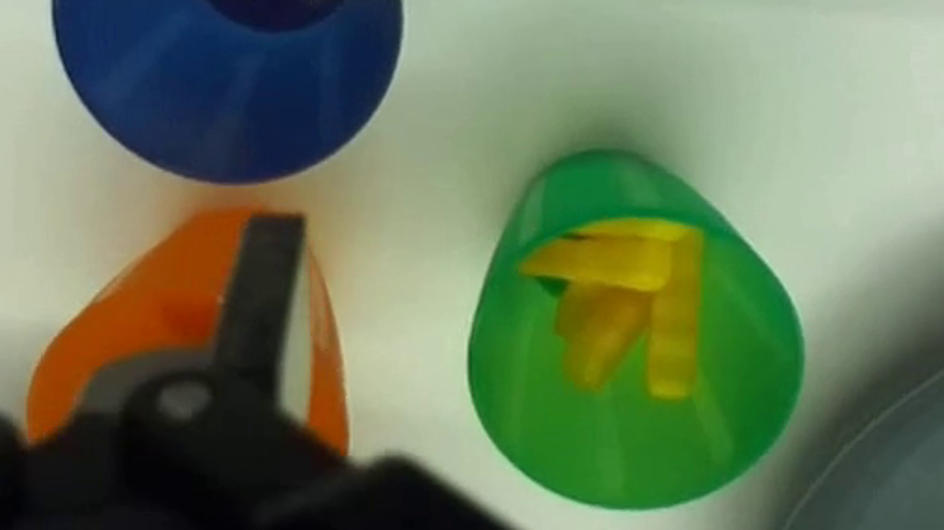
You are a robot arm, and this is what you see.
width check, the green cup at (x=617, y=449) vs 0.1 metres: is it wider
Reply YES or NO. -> NO.
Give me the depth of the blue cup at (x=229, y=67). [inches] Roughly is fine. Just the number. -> 14
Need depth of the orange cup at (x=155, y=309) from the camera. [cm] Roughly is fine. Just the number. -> 33
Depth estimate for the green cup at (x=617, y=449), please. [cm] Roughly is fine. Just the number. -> 34
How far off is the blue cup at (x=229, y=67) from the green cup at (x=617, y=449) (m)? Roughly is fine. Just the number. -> 0.14
